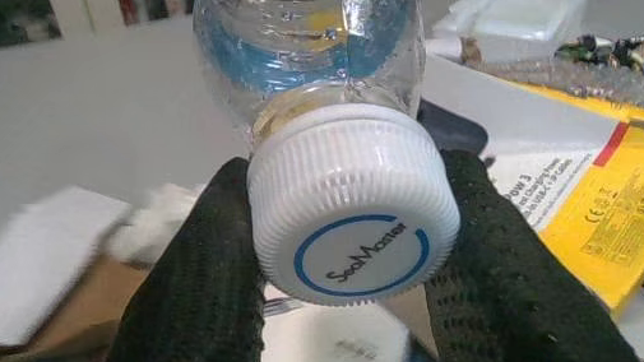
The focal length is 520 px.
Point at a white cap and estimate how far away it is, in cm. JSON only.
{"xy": [353, 209], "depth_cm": 6.6}
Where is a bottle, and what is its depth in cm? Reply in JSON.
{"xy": [309, 28], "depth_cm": 10.1}
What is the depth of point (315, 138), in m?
0.071
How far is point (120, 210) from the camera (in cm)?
26.4
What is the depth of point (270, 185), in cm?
7.2
